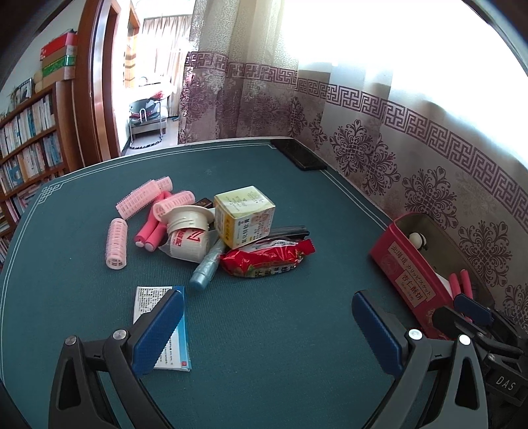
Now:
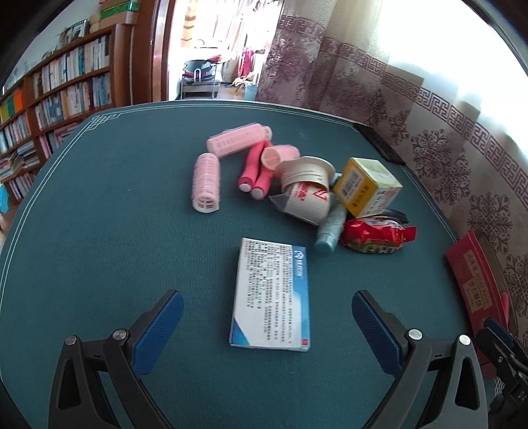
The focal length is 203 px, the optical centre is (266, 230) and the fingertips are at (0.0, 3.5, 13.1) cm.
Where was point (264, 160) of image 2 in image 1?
[156, 215]
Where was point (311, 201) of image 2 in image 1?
[186, 245]
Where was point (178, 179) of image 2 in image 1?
[102, 242]
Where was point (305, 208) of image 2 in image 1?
[184, 252]
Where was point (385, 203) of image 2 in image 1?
[262, 227]
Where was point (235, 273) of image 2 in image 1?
[132, 315]
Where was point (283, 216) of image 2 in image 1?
[176, 260]
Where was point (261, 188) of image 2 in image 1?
[149, 242]
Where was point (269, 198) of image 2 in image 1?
[158, 248]
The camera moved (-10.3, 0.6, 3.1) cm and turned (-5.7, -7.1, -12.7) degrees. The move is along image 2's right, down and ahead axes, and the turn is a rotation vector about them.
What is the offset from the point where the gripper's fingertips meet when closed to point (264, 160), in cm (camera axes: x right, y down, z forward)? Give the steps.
Match in image 1: (156, 215)
Lens distortion: too large to triangulate
Estimated depth ≈ 22.2 cm
Right of the camera ≈ -0.2 cm
Down from the camera ≈ -7.9 cm
Offset = (right, down, depth) - fingertips = (-0.2, -7.9, 22.2) - (0.0, 3.5, 13.1) = (-0.2, -11.4, 9.1) cm
Would the fingertips close on that exact spot? no
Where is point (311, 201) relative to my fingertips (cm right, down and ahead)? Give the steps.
Match in image 1: (186, 245)
Lens distortion: small
Corrected for the turn = (186, 245) rotated by (5.7, 7.1, 12.7) degrees = (214, 210)
Shift in x = 214 - 311 = -97 px
Pixels from centre = 214 - 266 = -52 px
Depth = (focal length * move right - pixels from centre * move ahead) / shift = (203 * (-10.3) - (-52) * 3.1) / (-97) = (-2090.9 - (-161.2)) / (-97) = -1929.7 / (-97) = 19.9 cm
Right of the camera = (x - centre x) * depth / focal length = (311 - 266) * 19.9 / 203 = 4.4 cm
Down from the camera = (y - centre y) * depth / focal length = (201 - 230) * 19.9 / 203 = -2.8 cm
Offset = (right, down, depth) - fingertips = (4.4, -2.8, 19.9) - (0.0, 3.5, 13.1) = (4.4, -6.3, 6.8) cm
Would the fingertips close on that exact spot? no
